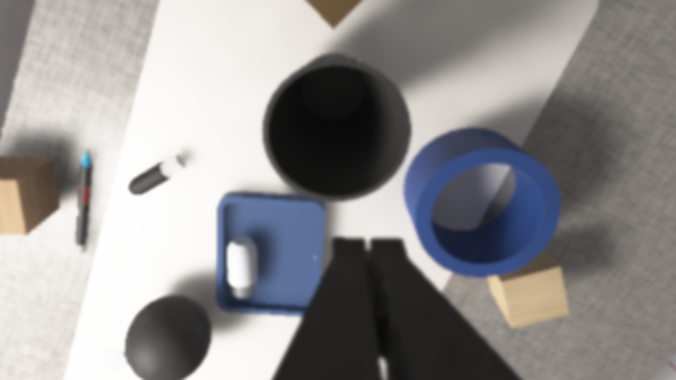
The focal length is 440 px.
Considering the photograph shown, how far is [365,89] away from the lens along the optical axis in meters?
0.309

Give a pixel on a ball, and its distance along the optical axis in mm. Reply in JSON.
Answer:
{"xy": [169, 341], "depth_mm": 333}

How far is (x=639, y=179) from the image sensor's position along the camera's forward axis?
0.353m

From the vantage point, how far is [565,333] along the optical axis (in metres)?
0.414

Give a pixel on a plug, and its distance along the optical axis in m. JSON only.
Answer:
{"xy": [243, 267], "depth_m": 0.347}

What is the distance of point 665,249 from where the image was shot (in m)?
0.380

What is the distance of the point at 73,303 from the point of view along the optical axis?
0.388 meters

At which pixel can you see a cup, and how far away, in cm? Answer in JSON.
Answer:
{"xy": [337, 129], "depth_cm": 30.5}

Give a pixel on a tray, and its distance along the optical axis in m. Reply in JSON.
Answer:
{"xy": [279, 251], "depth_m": 0.368}

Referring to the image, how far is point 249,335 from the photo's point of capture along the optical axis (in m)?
0.406
